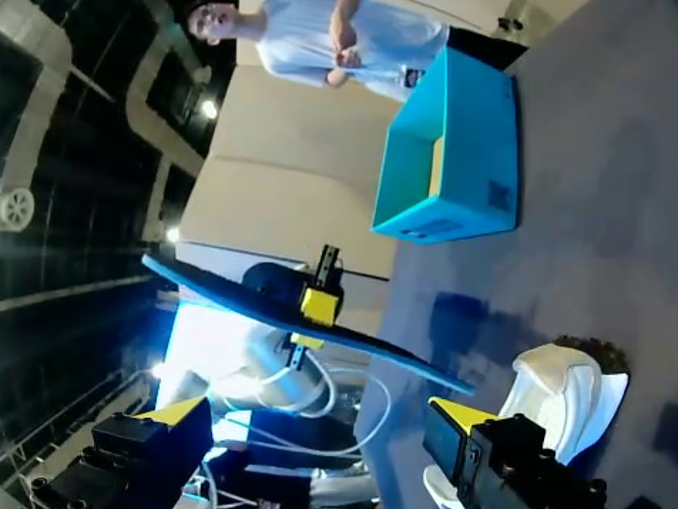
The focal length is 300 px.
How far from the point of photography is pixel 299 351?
30.2 centimetres

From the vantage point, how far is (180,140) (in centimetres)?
423.9

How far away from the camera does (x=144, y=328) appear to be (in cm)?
416.8

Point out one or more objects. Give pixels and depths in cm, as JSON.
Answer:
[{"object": "insole", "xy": [272, 317], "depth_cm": 18.9}, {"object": "shoe", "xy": [541, 399], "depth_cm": 21.8}]

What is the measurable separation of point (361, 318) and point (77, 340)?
12.078ft

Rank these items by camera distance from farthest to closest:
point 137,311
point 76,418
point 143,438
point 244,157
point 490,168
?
1. point 137,311
2. point 76,418
3. point 244,157
4. point 490,168
5. point 143,438

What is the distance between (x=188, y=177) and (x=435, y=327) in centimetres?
505.2

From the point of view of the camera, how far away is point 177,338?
1.761 meters

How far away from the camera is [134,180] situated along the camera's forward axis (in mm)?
3512

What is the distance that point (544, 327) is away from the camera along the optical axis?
29.9 centimetres

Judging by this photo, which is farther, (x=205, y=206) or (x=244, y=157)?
(x=244, y=157)

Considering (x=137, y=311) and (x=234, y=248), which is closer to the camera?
(x=234, y=248)

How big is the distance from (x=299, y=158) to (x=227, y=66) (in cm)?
369.5

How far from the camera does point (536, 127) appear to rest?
0.363 m

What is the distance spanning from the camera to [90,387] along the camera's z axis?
287.6cm

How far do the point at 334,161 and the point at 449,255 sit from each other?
1645mm

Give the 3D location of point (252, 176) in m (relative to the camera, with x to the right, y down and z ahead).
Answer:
(-0.595, -0.564, 2.006)

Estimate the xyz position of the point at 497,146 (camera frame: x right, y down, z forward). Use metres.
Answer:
(0.246, -0.175, 0.400)
